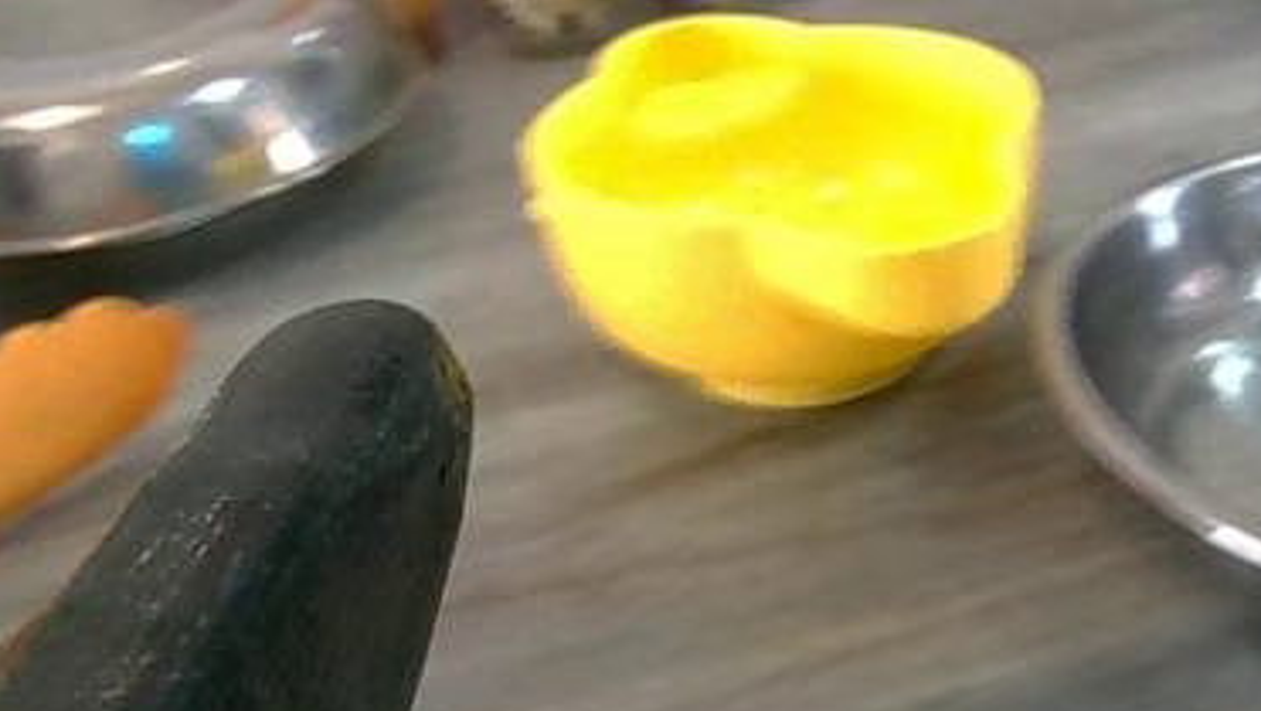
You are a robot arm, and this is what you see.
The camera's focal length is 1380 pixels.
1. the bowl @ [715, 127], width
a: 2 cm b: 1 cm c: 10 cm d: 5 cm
c
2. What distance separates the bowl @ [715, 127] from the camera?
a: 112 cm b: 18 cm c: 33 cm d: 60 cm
c
